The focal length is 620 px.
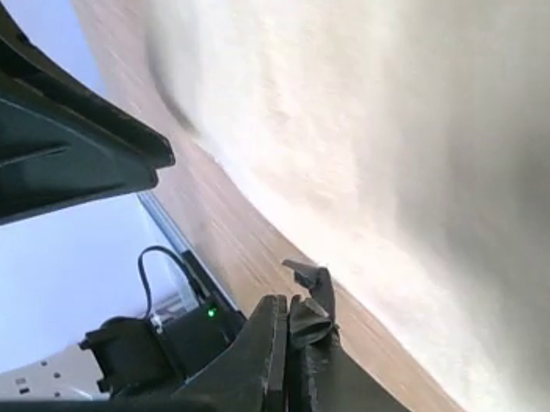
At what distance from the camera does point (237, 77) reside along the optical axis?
21.8cm

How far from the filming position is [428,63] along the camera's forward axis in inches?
5.37

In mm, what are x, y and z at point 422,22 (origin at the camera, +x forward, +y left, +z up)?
(132, -32, 39)

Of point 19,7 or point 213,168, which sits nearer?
point 213,168

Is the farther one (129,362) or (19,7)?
(19,7)

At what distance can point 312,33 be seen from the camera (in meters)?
0.169

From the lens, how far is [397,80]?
0.149 m

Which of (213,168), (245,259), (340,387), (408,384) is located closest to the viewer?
(340,387)

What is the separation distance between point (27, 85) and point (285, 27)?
12.3 centimetres

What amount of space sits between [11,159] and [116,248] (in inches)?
27.12

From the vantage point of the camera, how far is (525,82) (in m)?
0.113

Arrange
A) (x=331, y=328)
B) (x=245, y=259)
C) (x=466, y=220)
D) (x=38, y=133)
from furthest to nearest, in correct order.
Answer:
(x=245, y=259)
(x=38, y=133)
(x=466, y=220)
(x=331, y=328)

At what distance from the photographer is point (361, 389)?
86 mm

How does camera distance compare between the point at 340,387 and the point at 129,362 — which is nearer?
the point at 340,387

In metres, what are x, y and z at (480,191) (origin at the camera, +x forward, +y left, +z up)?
(0.137, -0.046, 0.003)

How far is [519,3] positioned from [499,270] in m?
0.062

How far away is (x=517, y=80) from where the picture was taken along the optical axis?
11.5cm

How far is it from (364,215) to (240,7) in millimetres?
75

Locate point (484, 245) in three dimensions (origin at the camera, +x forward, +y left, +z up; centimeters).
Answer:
(14.3, -5.0, -0.9)

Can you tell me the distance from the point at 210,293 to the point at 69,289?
0.358m

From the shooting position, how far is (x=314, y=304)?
131 millimetres

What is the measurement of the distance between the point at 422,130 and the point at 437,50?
0.022 metres

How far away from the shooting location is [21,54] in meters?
0.260
